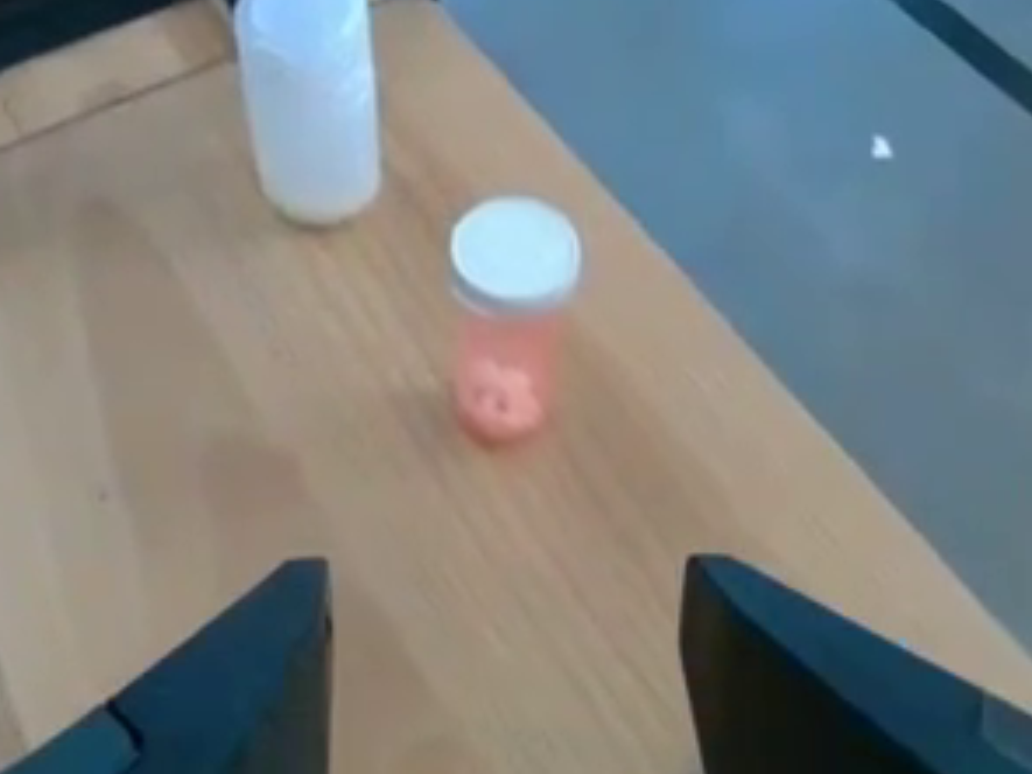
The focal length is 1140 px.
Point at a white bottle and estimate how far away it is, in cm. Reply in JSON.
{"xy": [306, 8], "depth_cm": 26.8}
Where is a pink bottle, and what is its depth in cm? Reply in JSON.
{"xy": [516, 246], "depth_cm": 23.1}
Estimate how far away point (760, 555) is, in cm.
26.6
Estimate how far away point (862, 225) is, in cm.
159.5
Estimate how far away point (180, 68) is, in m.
0.351
